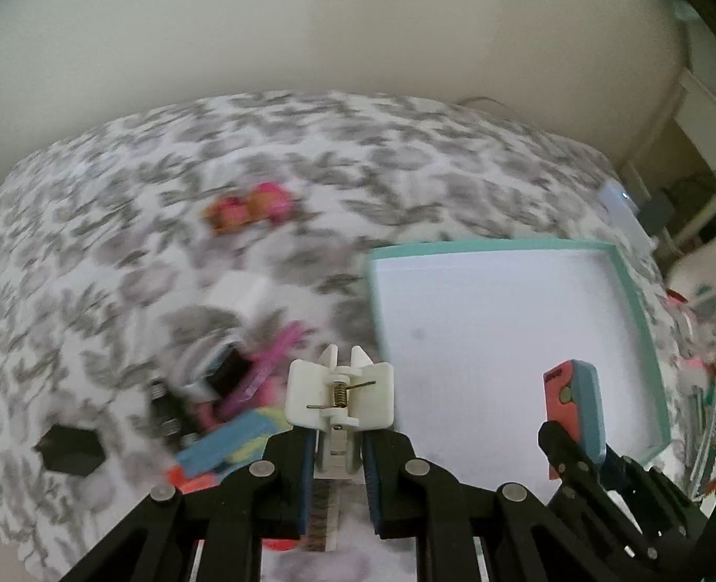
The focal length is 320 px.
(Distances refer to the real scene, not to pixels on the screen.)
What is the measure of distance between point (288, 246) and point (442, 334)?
0.15m

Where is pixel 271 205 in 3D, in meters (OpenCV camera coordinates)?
(-0.073, -0.074, 0.262)

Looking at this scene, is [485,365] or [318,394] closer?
[318,394]

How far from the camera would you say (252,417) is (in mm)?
179

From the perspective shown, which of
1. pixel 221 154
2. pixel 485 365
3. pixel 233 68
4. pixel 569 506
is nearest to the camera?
pixel 569 506

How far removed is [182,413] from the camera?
18.7cm

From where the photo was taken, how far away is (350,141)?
0.35 meters

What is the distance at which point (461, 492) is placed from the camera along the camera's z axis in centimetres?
6.3

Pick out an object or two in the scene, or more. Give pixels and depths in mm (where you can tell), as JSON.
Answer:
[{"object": "white spring clip", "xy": [339, 395], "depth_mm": 102}, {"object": "pink pen", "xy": [273, 364], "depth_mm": 205}, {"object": "black adapter", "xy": [69, 450], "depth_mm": 142}, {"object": "teal-rimmed white tray", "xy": [643, 332]}, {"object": "pink toy", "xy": [254, 207], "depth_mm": 262}]

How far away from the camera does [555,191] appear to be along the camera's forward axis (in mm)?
346

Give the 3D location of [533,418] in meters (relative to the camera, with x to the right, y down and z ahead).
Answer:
(0.145, 0.098, 0.218)

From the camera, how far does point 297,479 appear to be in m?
0.07

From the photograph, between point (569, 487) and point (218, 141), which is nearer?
point (569, 487)

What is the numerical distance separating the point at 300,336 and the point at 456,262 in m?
0.15

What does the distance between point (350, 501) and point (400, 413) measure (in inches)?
2.88

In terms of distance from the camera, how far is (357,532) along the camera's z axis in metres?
0.18

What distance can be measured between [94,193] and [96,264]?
0.14 metres

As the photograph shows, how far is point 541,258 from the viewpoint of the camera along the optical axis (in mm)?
283
